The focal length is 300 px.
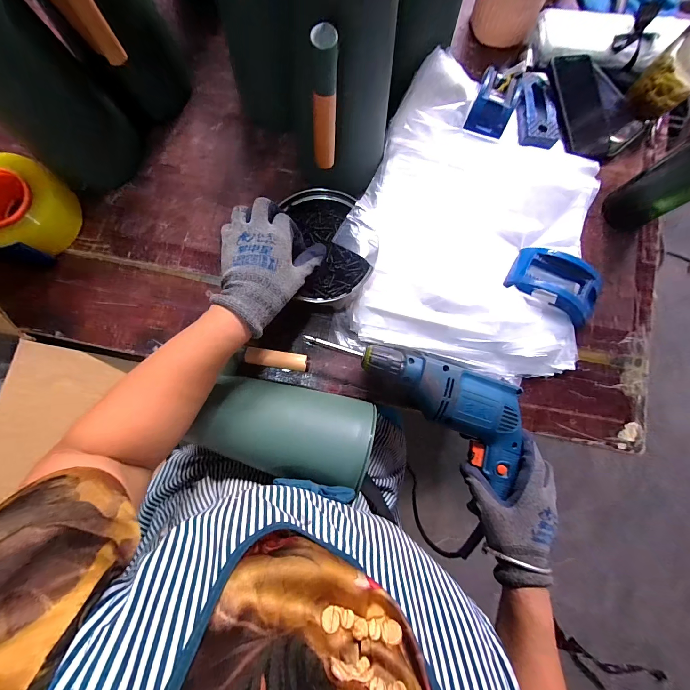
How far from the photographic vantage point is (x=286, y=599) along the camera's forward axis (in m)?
0.184

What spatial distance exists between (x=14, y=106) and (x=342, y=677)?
61.3cm

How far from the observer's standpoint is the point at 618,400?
0.437 metres

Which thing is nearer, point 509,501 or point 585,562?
point 509,501

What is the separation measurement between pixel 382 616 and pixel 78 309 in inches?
20.52

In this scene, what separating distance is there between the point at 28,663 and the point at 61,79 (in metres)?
0.510

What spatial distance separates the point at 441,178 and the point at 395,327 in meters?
0.239

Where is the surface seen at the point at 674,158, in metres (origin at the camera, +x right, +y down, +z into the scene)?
(0.428, -0.242, 0.392)

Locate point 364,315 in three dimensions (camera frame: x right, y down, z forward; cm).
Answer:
(2.7, -4.1, 42.3)

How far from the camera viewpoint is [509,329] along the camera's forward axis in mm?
428

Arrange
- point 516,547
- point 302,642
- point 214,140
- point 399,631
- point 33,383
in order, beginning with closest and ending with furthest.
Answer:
point 302,642
point 399,631
point 516,547
point 33,383
point 214,140

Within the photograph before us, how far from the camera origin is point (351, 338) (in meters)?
0.435

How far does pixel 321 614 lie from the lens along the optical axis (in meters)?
0.189

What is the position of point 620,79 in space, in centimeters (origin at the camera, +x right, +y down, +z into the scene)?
(46.6, -44.8, 51.0)

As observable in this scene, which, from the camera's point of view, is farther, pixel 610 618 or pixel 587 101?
pixel 610 618

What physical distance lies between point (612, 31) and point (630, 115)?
136 mm

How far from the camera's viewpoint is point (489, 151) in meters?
0.438

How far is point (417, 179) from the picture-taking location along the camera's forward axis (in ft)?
1.489

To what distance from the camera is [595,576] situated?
1.129 meters

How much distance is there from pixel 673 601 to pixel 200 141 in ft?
6.372

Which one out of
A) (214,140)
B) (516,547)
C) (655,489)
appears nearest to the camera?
(516,547)

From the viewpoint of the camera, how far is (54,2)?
30.8cm

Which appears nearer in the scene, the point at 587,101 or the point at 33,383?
the point at 33,383
